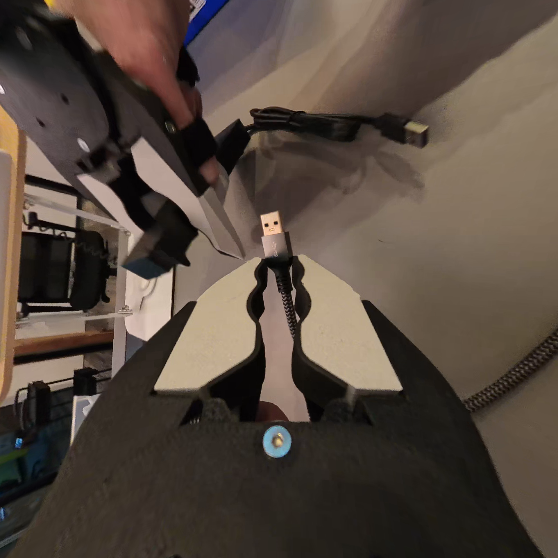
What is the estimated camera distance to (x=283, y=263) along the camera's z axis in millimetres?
135

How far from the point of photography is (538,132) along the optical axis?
12.1cm

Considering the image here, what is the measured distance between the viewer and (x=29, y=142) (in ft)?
10.13

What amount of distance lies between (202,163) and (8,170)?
0.798 feet

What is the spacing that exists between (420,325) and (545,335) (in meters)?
0.05

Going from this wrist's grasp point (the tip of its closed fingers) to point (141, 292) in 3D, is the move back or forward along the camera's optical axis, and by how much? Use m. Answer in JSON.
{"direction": "forward", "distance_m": 0.240}

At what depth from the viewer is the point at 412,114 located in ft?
0.52

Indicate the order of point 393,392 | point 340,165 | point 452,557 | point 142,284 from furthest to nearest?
1. point 142,284
2. point 340,165
3. point 393,392
4. point 452,557

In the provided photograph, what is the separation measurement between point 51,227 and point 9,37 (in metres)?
1.90

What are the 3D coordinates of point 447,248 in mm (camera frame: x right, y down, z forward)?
(103, -19, 143)

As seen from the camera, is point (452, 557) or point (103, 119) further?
point (103, 119)

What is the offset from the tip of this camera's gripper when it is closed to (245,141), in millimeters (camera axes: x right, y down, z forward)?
(-34, -125, 89)

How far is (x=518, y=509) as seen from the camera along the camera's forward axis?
0.12 meters

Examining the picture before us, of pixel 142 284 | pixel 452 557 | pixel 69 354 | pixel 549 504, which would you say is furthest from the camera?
pixel 69 354

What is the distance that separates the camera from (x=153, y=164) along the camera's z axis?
0.14m

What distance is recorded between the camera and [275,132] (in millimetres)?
230

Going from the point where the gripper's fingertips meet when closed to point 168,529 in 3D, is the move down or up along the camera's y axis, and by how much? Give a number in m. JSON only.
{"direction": "down", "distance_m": 0.052}

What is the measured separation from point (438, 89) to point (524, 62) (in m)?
0.04

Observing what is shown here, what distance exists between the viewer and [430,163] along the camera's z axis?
0.492 ft

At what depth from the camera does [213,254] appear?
0.28 meters

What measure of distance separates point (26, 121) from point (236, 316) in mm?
168

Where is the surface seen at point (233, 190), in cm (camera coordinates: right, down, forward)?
(-5.1, -10.0, 26.6)

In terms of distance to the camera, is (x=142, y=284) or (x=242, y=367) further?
(x=142, y=284)

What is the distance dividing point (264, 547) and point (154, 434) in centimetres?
3.2

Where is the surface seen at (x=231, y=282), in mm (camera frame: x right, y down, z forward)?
(-21, 2, 104)

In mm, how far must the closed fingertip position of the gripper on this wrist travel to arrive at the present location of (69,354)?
1958

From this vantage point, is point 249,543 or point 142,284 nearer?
point 249,543
